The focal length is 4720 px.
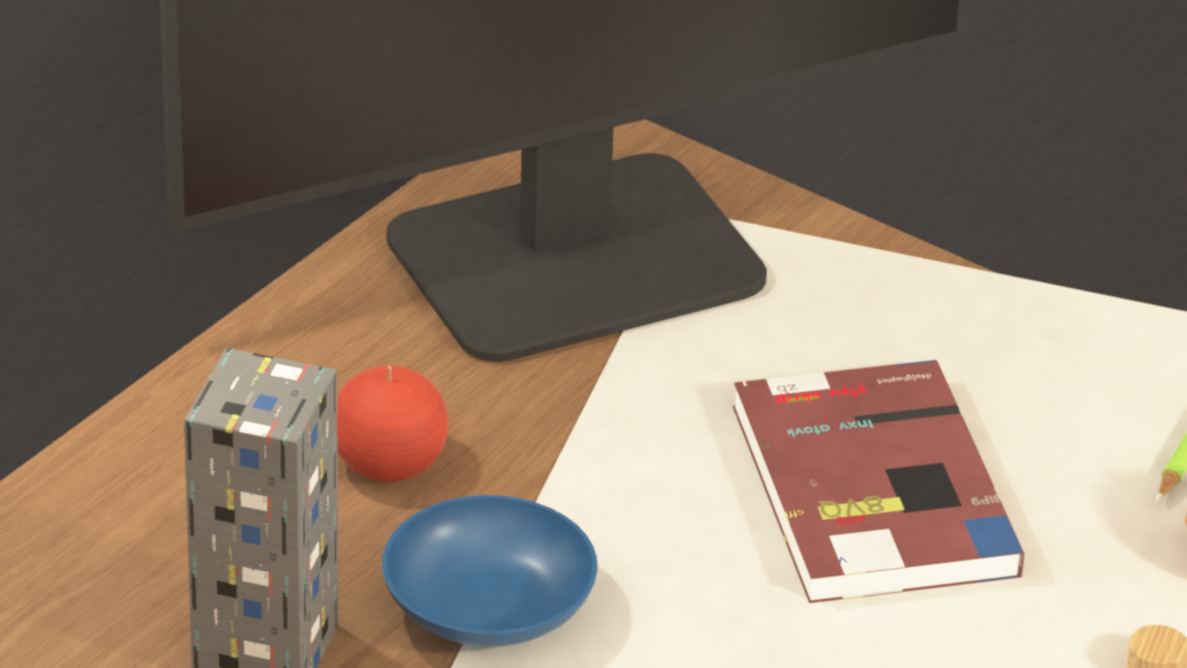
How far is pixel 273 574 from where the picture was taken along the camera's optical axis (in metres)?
2.742

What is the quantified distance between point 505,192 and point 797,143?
56.72 inches

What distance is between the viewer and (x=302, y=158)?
2.994 metres

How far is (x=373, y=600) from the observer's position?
2869 millimetres

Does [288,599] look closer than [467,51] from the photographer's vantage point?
Yes

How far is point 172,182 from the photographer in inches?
116.57

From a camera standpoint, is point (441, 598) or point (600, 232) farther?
point (600, 232)

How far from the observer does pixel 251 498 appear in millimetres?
2711

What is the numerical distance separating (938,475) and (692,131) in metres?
1.702

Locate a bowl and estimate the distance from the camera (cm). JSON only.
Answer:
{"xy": [490, 570], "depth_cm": 288.6}

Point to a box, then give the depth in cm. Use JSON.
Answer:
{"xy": [262, 513], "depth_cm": 271.6}

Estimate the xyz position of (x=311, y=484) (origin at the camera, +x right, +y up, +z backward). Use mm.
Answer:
(-163, -87, -2725)

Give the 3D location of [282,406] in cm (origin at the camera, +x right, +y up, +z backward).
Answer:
(-17.8, -4.2, -270.2)

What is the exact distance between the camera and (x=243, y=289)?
4393mm

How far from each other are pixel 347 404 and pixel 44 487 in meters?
0.198

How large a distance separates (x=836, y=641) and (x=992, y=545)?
122 millimetres

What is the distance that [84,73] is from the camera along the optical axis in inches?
183.87

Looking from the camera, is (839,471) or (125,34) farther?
(125,34)

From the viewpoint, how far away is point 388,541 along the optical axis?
2.860 meters
